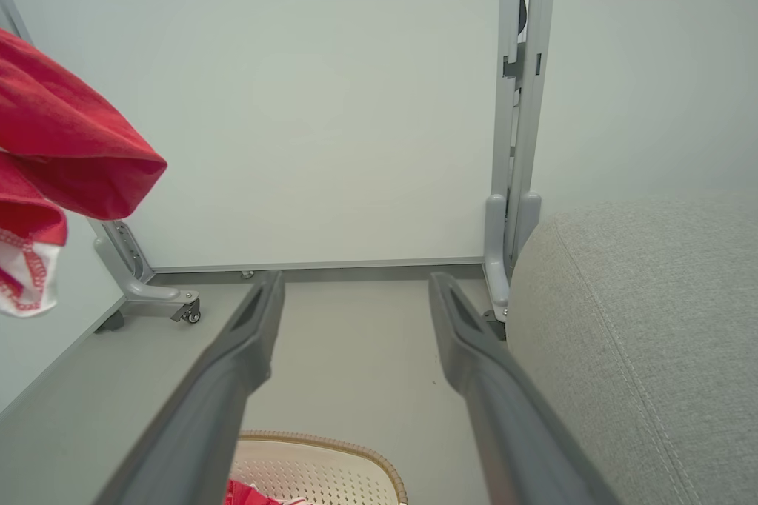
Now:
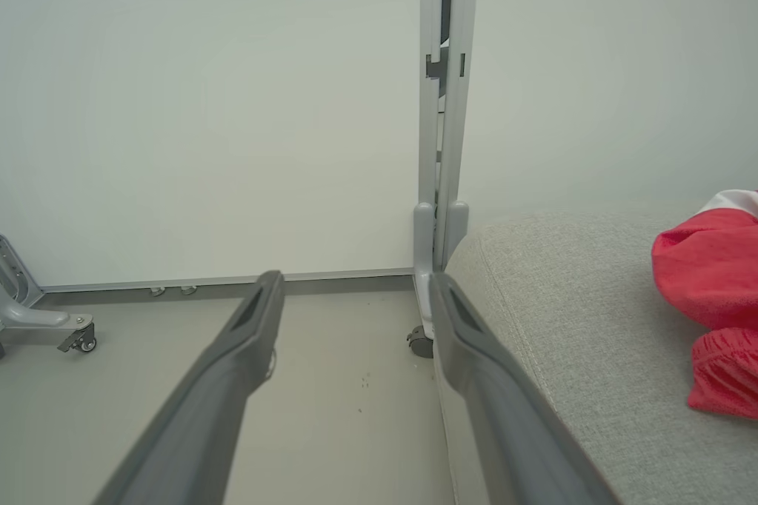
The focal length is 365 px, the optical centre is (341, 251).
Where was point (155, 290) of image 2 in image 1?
[245, 273]
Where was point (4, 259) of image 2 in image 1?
[125, 243]
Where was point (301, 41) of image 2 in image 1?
[386, 50]
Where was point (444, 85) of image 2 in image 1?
[520, 83]
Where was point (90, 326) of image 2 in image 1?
[196, 301]
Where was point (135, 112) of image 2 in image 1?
[241, 118]
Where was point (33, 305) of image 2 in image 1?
[148, 283]
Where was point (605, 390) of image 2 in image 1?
[670, 340]
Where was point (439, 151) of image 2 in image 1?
[513, 146]
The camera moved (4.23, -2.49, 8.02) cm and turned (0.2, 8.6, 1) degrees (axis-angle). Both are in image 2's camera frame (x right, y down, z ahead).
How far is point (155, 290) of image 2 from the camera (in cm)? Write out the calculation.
In image 1: (245, 273)
Lens distortion: small
With the camera's turn undone = (245, 273) rotated by (-0.2, -8.6, -1) degrees = (184, 278)
Parallax in x = 184 - 155 = 29 px
Pixels from centre = 184 - 341 = -157 px
Depth = (focal length * move right - pixels from centre * move ahead) / parallax = (365 * 4.23 - (-157) * 8.02) / 29 = (1543.95 - (-1259.14)) / 29 = 2803.09 / 29 = 96.7 cm
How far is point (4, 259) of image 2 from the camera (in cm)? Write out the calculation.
In image 1: (125, 243)
Lens distortion: too large to triangulate
Depth ~ 83.8 cm
